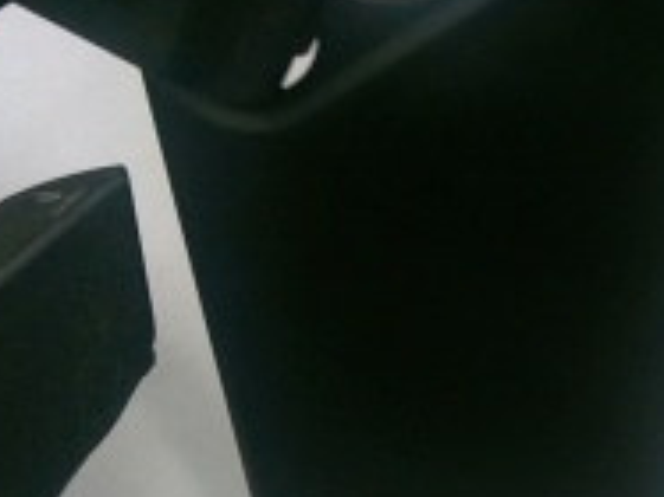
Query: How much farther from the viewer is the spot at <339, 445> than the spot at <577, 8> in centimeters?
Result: About 4.8 centimeters.
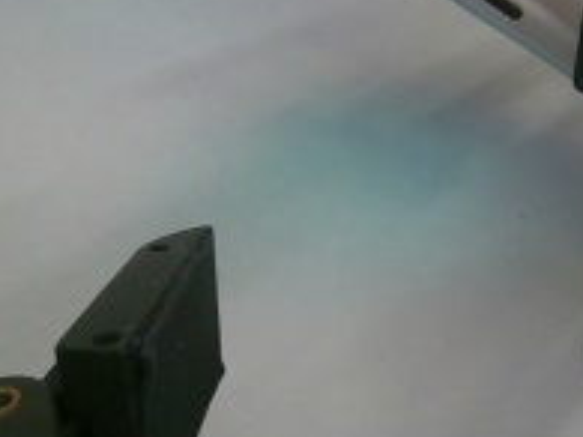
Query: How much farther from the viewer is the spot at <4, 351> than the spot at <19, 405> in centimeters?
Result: About 9.0 centimeters.
